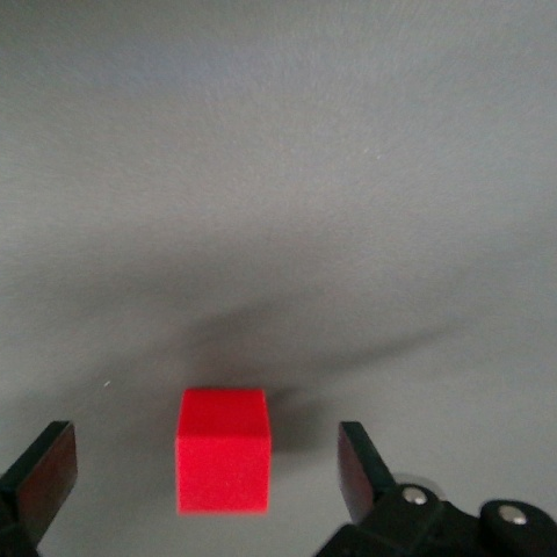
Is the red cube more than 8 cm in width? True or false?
False.
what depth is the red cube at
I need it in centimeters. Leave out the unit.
15.8
